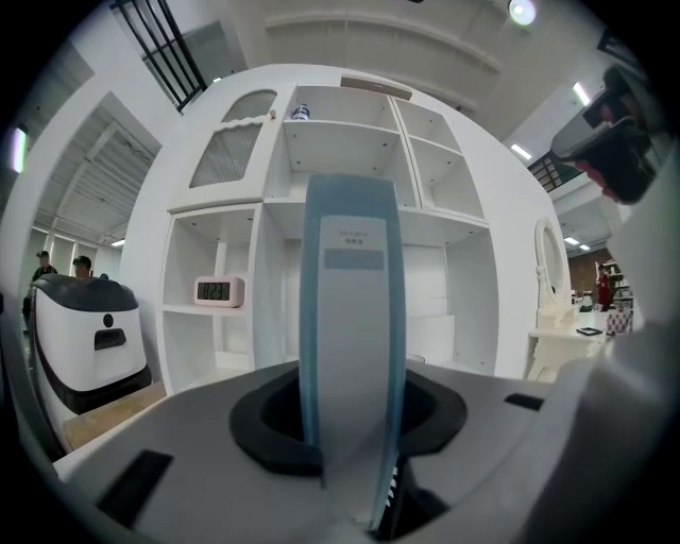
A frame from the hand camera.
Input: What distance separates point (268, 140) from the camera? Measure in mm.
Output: Looks like 343 mm.
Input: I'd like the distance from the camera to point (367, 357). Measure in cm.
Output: It's 6.6 cm away.
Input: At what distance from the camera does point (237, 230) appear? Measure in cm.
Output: Depth: 42.2 cm.
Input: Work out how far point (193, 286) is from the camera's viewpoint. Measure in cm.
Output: Somewhere near 38.7 cm.
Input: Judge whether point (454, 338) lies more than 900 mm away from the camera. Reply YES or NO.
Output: NO.
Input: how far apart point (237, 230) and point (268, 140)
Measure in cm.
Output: Around 27.2 cm.
